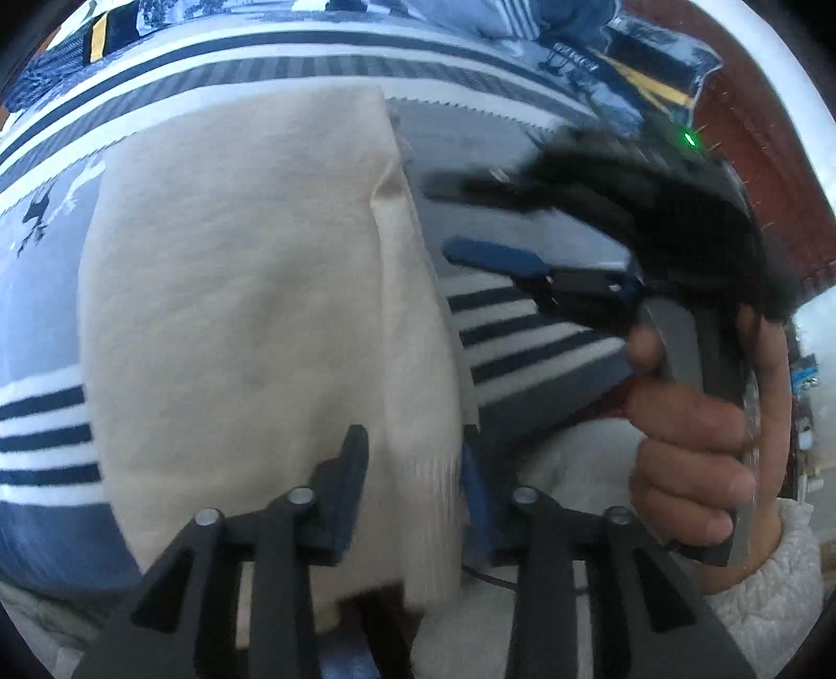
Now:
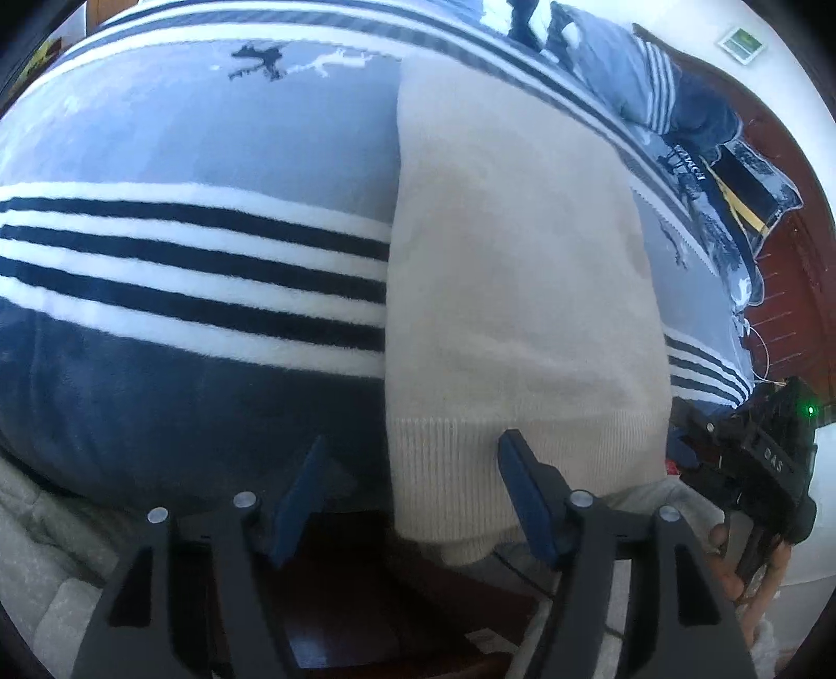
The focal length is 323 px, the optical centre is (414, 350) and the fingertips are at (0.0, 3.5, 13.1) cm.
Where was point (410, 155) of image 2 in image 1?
[86, 286]
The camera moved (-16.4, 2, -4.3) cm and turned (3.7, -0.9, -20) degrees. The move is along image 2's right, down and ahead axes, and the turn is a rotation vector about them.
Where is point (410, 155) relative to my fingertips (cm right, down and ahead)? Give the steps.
In image 1: (86, 286)
Lens distortion: too large to triangulate
Depth by eye ~ 15.8 cm
Right of the camera ~ -0.2 cm
Down from the camera ~ -11.0 cm
Offset = (right, down, depth) - fingertips = (-0.2, -11.0, 15.8) - (0.0, 3.5, 13.1) = (-0.2, -14.5, 2.7) cm
Would the fingertips close on that exact spot? no
